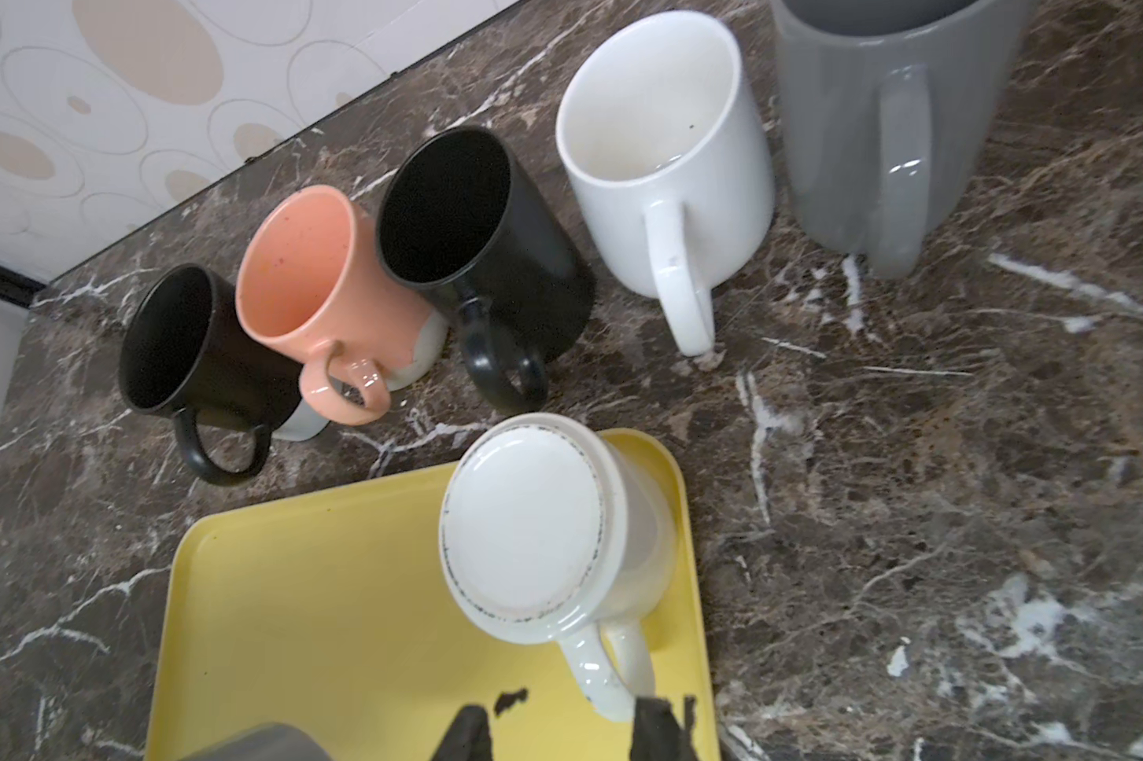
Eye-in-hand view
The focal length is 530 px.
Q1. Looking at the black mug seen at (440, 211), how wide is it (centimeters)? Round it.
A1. Around 7 centimeters, I'd say.

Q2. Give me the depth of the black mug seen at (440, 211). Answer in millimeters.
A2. The black mug seen at (440, 211) sits about 285 millimeters away.

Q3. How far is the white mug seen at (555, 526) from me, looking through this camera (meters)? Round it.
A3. It's roughly 0.19 meters from the lens.

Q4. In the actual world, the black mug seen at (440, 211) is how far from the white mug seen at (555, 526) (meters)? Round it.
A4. Approximately 0.18 meters.

